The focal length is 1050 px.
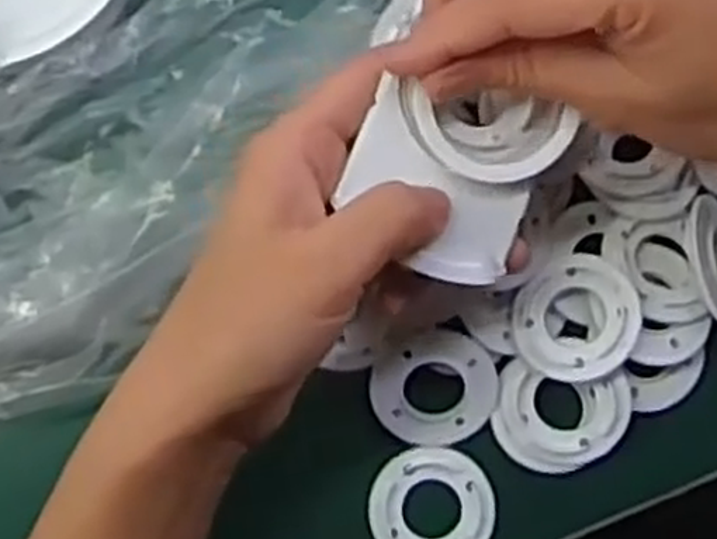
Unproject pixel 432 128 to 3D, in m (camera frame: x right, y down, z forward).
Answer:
(0.022, -0.042, 0.318)

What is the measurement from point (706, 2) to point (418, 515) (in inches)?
7.89

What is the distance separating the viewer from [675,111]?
0.964 ft

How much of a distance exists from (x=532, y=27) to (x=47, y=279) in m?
0.18

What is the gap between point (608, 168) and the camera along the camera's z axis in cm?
36.5

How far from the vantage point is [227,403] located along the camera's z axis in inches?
11.40

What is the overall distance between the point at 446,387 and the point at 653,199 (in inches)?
3.89

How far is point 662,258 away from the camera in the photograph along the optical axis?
38.0 centimetres

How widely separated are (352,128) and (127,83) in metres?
0.12

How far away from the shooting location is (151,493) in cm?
29.7

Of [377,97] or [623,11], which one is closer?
[623,11]

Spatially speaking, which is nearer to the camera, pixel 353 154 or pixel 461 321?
pixel 353 154

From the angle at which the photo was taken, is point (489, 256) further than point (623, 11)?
Yes

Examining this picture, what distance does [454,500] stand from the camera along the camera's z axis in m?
0.38

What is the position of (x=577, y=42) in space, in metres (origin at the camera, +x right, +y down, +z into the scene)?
(0.062, -0.064, 0.296)

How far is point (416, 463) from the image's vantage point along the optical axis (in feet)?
1.24

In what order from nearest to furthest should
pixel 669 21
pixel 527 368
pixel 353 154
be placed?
pixel 669 21
pixel 353 154
pixel 527 368

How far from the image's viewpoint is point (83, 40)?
1.297 ft

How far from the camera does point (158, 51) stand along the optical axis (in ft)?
1.30

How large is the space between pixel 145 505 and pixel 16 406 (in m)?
0.10

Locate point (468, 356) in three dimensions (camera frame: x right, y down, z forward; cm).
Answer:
(3.9, 3.1, 36.9)

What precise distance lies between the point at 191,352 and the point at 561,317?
0.480 ft

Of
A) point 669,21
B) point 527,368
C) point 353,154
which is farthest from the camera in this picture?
point 527,368
